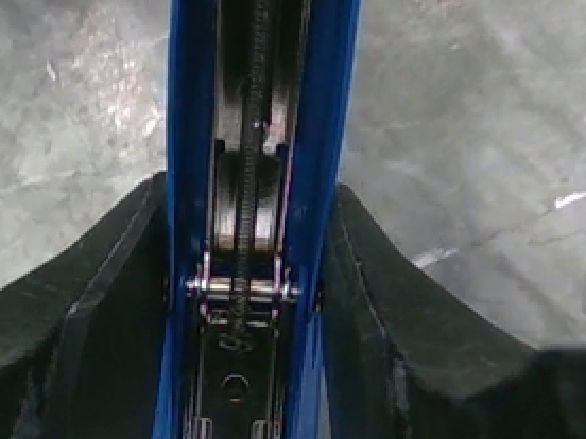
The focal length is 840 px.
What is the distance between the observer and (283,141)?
127 mm

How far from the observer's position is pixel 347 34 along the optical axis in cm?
12.3

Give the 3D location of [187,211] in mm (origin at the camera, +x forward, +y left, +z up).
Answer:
(132, 16, 2)

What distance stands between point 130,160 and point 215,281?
62mm

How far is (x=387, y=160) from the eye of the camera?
17.8cm

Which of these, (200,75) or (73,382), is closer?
(73,382)

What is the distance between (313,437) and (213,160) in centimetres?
5.0

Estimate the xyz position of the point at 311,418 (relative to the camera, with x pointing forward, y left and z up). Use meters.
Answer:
(0.141, -0.003, -0.032)

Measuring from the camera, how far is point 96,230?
0.121 m

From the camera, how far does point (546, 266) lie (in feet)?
0.583

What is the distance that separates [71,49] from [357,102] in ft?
0.213

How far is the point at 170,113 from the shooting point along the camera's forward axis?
0.125m

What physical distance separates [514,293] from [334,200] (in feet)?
0.207

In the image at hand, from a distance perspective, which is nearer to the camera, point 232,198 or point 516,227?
point 232,198

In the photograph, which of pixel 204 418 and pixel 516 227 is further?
pixel 516 227

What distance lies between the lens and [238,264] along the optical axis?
5.14 inches

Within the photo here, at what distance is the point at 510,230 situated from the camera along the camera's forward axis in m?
0.178

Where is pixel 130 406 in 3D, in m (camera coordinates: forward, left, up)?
(0.097, 0.018, -0.021)

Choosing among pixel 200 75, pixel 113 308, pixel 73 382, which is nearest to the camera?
pixel 73 382

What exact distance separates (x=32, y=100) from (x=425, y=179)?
8.8 centimetres

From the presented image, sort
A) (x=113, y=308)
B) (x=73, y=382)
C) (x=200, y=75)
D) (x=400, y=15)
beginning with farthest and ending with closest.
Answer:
(x=400, y=15) → (x=200, y=75) → (x=113, y=308) → (x=73, y=382)

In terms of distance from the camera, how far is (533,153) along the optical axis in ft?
0.574
